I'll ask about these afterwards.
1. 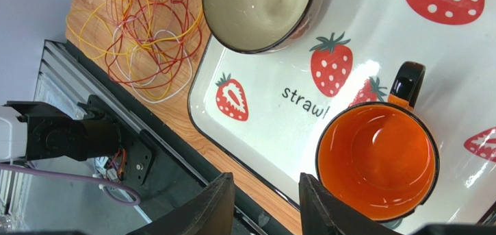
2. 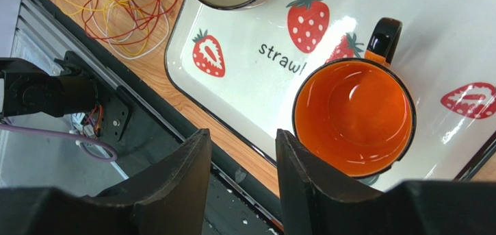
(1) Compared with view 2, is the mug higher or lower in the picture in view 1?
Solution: lower
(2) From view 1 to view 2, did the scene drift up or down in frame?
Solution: up
